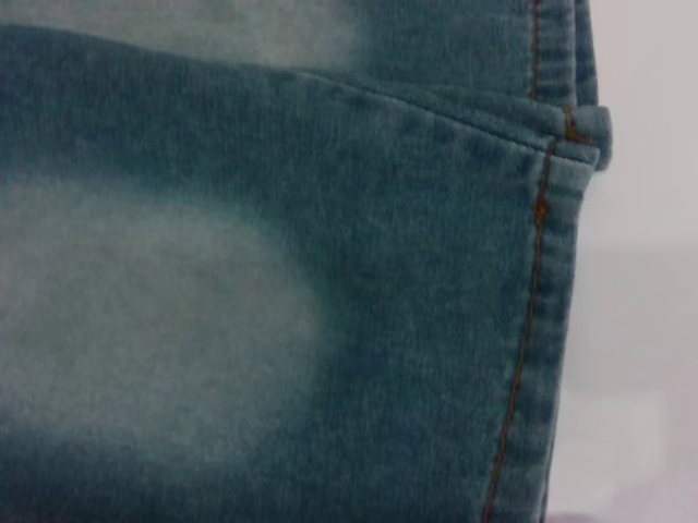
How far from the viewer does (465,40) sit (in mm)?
271

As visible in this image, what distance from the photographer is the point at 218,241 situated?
0.24 meters

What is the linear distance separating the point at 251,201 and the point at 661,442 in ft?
0.53

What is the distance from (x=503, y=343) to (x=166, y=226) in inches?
5.02

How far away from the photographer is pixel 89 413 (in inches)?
8.71

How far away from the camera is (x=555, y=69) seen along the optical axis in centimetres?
26.3

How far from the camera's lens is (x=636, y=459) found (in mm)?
215

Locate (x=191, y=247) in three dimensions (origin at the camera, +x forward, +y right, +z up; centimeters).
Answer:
(24.0, -6.0, 0.6)

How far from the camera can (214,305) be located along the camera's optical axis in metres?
0.23

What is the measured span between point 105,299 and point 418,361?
112 millimetres

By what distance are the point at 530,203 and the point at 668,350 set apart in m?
0.07

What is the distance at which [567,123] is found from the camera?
22.7cm

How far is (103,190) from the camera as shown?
0.803ft

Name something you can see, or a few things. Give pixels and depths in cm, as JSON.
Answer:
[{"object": "leg hem", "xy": [546, 272], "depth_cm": 23.2}, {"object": "desk", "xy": [644, 272], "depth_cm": 23.7}]

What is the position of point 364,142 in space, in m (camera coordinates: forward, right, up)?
(0.237, 0.003, 0.044)
